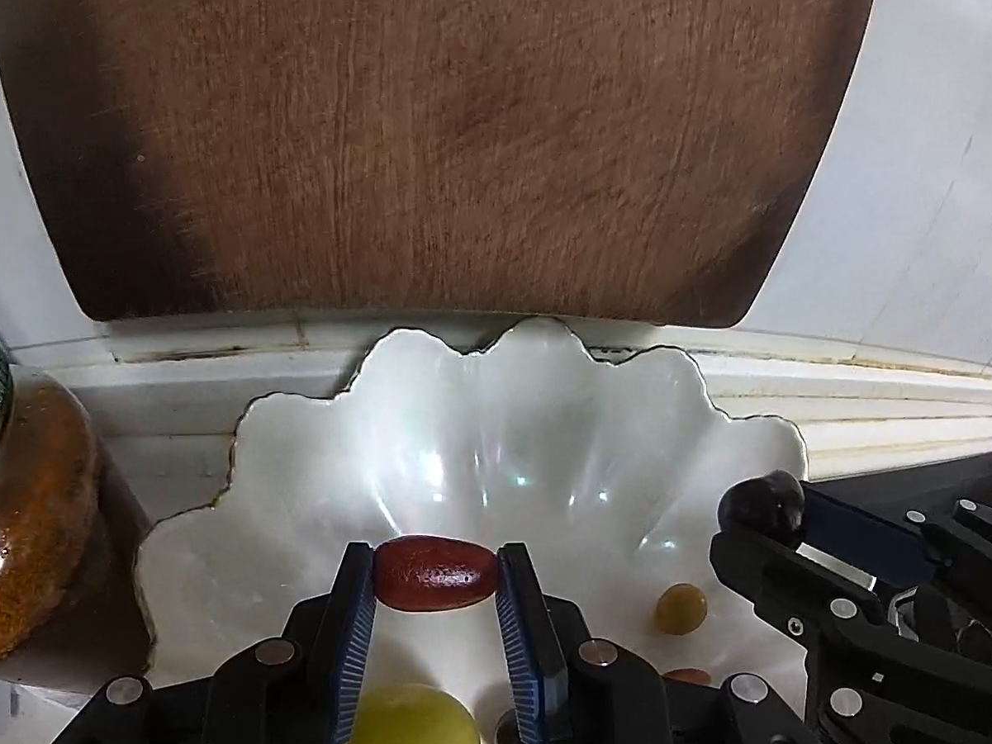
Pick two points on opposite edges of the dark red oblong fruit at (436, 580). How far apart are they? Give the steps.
Physical size ≈ 1.8 cm
Endpoints: (436, 536), (436, 612)
Size in pixels = 612 - 536 = 76 px
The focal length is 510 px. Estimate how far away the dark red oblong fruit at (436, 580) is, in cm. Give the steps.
Depth = focal length · physical size / size in pixels = 510 · 1.8 / 76 = 12.1 cm
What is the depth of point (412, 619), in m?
0.196
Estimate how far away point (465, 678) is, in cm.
18.4
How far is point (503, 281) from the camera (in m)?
0.167
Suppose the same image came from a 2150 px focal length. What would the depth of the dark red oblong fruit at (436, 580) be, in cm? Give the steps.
Depth = focal length · physical size / size in pixels = 2150 · 1.8 / 76 = 50.9 cm
